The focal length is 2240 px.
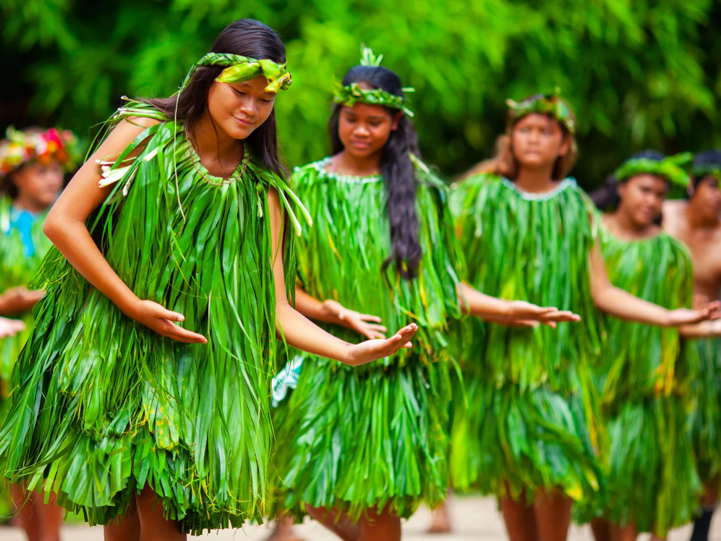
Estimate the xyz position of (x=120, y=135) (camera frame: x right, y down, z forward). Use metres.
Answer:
(-0.58, -0.33, 5.44)

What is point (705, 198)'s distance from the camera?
434 inches

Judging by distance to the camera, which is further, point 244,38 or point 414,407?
point 414,407

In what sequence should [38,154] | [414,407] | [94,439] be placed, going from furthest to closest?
1. [38,154]
2. [414,407]
3. [94,439]

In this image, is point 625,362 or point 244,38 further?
point 625,362

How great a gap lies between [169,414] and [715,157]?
20.3 feet

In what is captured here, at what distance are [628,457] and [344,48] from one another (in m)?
4.40

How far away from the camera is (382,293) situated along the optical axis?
7.39 meters

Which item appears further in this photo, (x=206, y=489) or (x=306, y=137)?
(x=306, y=137)

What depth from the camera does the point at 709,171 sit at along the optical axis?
11.0 meters

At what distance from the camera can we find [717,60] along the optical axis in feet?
55.8

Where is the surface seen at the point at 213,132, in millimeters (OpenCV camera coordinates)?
(-366, -344, 5591)

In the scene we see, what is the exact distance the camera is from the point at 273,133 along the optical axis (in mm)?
5868

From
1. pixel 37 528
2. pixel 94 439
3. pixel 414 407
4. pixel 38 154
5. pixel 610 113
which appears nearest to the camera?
pixel 94 439

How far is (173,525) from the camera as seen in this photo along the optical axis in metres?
5.35

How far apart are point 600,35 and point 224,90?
10.1 metres

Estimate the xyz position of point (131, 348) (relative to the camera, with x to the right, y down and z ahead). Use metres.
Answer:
(-0.55, 0.19, 5.39)

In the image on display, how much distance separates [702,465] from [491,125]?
6.66 m

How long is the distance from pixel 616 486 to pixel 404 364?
253 centimetres

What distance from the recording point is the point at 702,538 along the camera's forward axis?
10.6m

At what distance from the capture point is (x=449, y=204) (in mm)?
7807

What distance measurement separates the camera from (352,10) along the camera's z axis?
1426 centimetres

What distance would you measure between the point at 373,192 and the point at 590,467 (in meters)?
1.59
